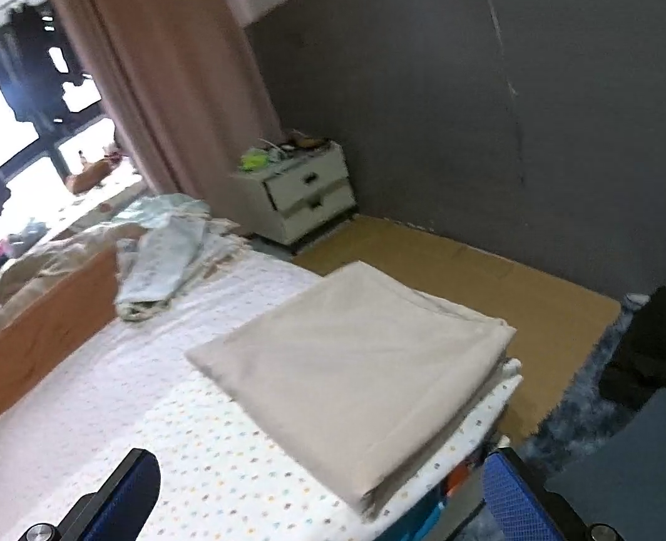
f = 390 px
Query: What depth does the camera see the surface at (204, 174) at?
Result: 1796 mm
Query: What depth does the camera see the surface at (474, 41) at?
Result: 966 mm
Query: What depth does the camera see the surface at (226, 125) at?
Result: 1794 mm
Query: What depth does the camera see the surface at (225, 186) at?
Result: 1883 mm
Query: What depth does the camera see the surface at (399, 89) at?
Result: 1321 mm
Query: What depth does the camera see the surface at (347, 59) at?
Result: 1421 mm
